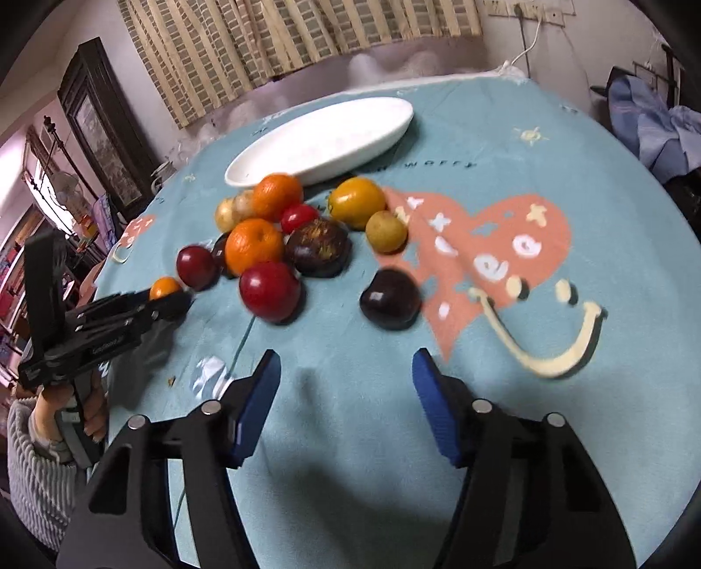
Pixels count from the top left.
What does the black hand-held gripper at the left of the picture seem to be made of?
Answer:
Black plastic
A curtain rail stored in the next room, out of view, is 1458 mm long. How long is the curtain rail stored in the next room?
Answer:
The curtain rail is 1458 mm long.
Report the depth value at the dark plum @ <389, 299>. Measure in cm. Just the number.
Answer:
13
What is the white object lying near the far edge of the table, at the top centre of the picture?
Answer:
An oval dish or tray
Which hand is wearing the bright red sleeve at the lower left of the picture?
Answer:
The sleeve at the lower left is grey, not bright red.
